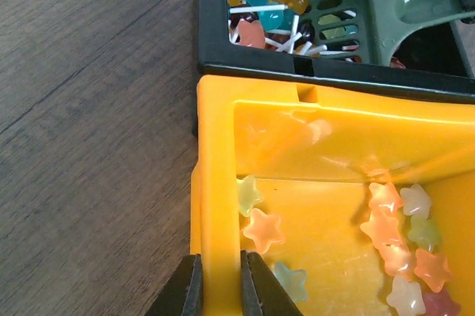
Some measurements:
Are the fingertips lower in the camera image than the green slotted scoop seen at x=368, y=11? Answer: Yes.
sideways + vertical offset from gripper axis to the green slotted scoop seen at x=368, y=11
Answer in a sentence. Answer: The alignment correction needed for the green slotted scoop seen at x=368, y=11 in gripper coordinates is 7.5 cm right and 6.9 cm up.
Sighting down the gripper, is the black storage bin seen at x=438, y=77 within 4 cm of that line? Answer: no
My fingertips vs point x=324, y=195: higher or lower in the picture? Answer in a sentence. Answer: The fingertips are lower in the picture.
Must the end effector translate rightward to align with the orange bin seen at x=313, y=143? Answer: yes
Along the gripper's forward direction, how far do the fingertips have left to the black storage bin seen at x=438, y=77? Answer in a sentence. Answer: Measured along the approach axis, the fingertips are short of the black storage bin seen at x=438, y=77 by 4.8 cm.
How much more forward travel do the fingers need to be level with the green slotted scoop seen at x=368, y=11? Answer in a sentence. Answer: The approach depth from the fingertips to the green slotted scoop seen at x=368, y=11 is about 10.8 cm.
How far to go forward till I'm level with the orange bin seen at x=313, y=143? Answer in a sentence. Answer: Ignoring sideways offset, the orange bin seen at x=313, y=143 is ahead of the fingertips along the gripper's pointing direction by 4.6 cm.
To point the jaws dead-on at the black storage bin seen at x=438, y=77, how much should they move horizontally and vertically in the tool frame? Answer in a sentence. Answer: The in-plane displacement from the gripper axis to the black storage bin seen at x=438, y=77 amounts to 8.0 cm right and 4.8 cm up.
